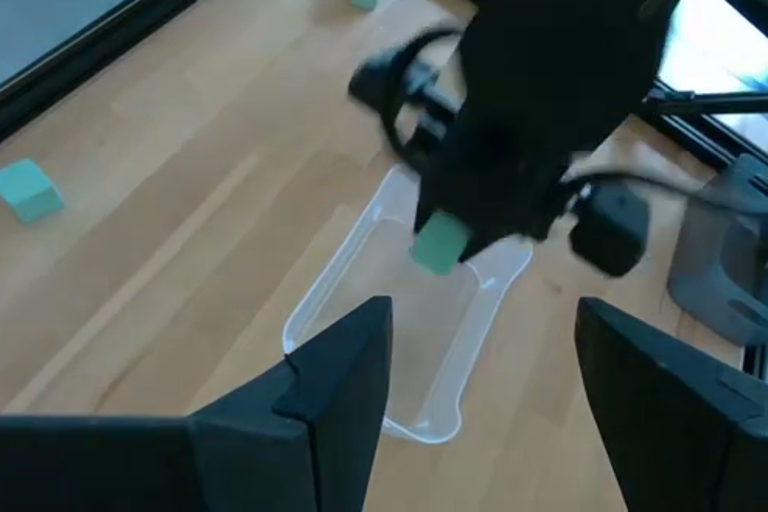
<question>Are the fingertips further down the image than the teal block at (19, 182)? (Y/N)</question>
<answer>Y</answer>
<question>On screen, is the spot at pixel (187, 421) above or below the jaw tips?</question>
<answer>below</answer>
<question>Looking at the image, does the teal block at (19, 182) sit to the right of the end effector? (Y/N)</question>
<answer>N</answer>
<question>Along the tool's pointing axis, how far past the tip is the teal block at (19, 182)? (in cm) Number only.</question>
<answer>25.5</answer>
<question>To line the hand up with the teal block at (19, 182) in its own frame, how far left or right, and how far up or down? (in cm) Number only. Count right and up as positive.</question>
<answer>-31.1, -3.0</answer>
